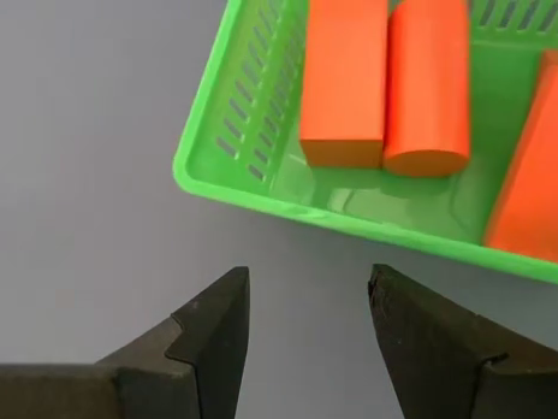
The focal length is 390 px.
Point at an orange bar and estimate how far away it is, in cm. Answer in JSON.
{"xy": [345, 58], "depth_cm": 13.9}
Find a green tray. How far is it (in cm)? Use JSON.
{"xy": [241, 167], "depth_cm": 14.4}
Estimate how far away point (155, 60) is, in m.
0.199
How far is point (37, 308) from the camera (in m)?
0.183
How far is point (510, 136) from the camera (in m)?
0.154
